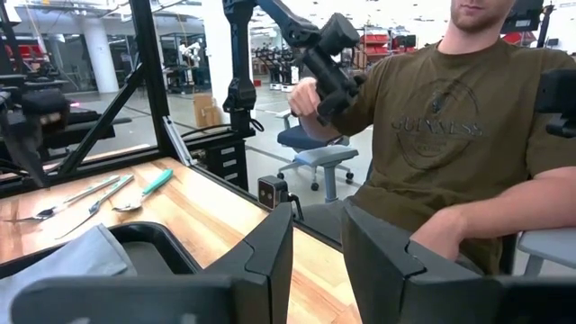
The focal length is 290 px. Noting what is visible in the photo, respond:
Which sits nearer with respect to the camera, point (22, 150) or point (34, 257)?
point (22, 150)

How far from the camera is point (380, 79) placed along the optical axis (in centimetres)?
62.0

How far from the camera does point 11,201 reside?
540 millimetres

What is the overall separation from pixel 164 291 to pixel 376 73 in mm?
660

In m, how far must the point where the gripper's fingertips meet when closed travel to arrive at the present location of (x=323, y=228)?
0.32

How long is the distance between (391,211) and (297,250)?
10.65 inches

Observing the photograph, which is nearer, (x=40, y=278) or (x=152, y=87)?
(x=40, y=278)

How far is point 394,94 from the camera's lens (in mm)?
583

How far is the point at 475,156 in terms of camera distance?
0.49 m

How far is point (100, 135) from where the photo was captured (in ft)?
2.15

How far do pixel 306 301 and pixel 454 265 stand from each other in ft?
0.84

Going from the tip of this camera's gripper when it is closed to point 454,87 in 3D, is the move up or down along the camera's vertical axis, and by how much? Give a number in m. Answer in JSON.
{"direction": "up", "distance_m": 0.152}

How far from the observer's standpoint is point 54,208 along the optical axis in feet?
1.65

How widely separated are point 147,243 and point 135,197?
0.17 meters

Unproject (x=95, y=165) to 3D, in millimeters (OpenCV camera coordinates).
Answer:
(-434, 3, 645)

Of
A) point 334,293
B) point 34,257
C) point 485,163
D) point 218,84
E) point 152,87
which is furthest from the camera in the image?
point 218,84

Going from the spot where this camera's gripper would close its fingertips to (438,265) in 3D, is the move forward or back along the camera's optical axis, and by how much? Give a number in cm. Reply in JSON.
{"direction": "back", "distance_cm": 4.8}

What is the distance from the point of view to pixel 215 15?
3.67m

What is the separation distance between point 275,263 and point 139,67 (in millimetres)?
736

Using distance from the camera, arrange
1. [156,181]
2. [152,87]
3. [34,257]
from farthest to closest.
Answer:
1. [152,87]
2. [156,181]
3. [34,257]

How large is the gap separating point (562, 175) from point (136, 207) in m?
0.65

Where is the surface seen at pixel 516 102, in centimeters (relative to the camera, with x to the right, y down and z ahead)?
(35.2, -9.6, 44.9)

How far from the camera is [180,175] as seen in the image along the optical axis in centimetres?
61.6

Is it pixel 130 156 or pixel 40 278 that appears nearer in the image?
pixel 40 278

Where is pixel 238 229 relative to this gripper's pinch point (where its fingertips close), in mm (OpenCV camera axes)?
(-85, 74, 306)

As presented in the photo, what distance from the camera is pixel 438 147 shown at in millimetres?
518

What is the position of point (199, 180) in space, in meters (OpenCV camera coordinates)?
(-0.184, 0.033, 0.589)
